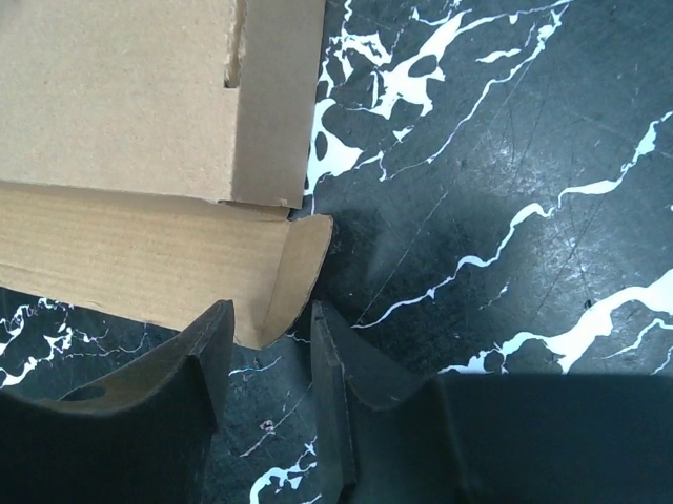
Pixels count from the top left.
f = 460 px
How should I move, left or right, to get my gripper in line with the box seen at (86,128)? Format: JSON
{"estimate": "left"}
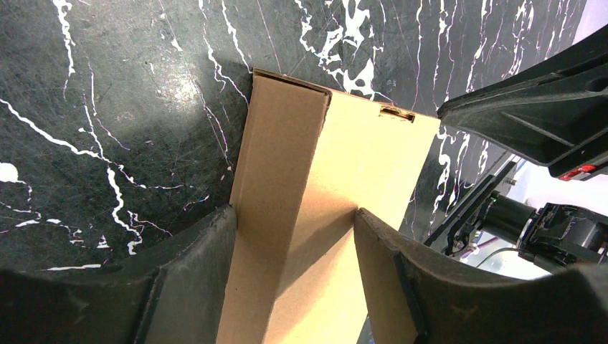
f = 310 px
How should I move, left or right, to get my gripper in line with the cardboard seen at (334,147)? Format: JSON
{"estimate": "right"}
